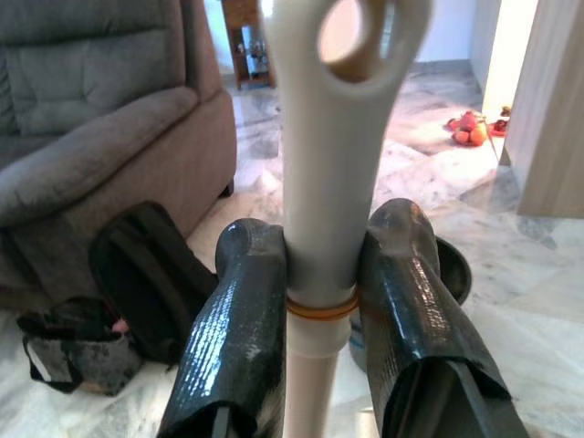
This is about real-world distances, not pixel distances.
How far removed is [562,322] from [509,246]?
0.289 metres

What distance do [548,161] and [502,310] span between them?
509 mm

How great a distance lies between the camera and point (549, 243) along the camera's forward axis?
1.138 meters

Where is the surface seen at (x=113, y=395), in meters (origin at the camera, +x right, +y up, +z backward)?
(-0.444, -0.436, -0.904)

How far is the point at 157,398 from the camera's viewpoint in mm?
886

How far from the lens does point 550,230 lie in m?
1.184

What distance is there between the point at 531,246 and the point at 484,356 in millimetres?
1273

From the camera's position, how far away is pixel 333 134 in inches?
2.66

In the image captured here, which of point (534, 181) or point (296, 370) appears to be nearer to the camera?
point (296, 370)

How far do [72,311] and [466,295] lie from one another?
2.929ft

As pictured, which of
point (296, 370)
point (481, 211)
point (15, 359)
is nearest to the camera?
point (296, 370)

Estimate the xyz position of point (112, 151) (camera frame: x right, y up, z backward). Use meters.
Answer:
(-0.428, 0.158, -0.869)

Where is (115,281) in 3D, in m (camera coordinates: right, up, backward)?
(-0.411, -0.145, -0.847)

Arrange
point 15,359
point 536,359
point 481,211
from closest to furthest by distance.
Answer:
point 536,359, point 15,359, point 481,211

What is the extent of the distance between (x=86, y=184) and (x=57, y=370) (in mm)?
432

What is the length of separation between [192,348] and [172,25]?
1255 millimetres

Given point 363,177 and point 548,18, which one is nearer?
point 363,177

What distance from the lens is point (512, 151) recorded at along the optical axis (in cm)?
138.3

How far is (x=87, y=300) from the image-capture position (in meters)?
0.900

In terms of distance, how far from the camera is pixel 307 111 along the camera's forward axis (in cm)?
6.6

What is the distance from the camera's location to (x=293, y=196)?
81 mm

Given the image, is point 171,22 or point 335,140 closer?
point 335,140

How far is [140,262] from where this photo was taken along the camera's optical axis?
866 millimetres
